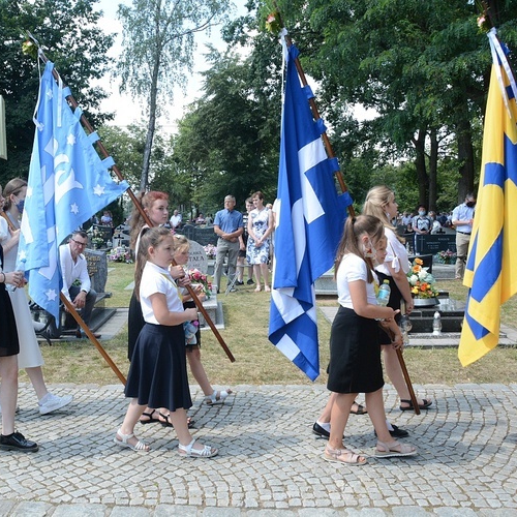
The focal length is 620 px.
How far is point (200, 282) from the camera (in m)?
6.355
